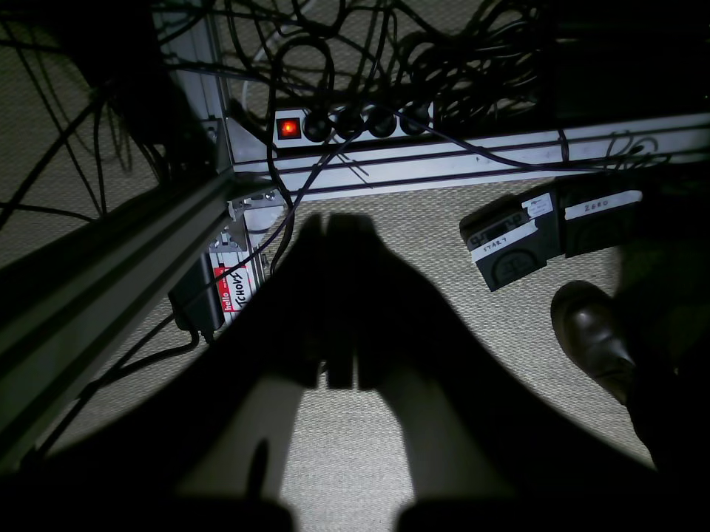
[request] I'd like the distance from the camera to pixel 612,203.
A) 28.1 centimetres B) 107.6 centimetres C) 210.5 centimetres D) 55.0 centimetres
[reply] D) 55.0 centimetres
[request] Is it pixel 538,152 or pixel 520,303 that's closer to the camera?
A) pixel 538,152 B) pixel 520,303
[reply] A) pixel 538,152
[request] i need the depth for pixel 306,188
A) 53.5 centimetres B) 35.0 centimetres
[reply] A) 53.5 centimetres
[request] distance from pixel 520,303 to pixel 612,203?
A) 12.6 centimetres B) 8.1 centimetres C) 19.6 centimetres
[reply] C) 19.6 centimetres
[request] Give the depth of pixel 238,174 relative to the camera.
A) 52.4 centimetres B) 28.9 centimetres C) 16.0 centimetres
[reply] A) 52.4 centimetres
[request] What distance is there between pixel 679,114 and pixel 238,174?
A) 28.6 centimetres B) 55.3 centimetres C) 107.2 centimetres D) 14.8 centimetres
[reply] B) 55.3 centimetres
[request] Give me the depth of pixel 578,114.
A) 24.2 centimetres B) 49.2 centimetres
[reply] B) 49.2 centimetres
